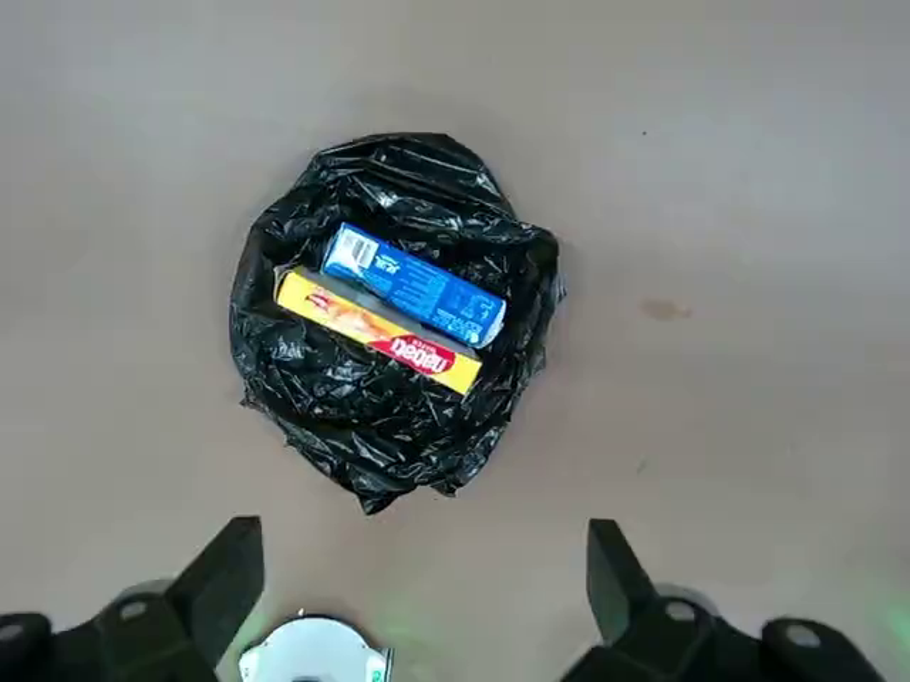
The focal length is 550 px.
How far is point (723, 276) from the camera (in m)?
0.630
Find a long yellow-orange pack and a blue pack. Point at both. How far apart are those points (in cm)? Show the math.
Long yellow-orange pack: at (377, 331), depth ~ 50.8 cm
Blue pack: at (413, 287), depth ~ 53.3 cm
Difference in the image plane ~ 5.3 cm
Depth difference = 53.3 - 50.8 = 2.5 cm
Total distance = sqrt(difference in the image plane**2 + depth difference**2) = sqrt(5.3**2 + 2.5**2) = 5.9 cm
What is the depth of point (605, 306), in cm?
62.7
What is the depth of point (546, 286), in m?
0.570
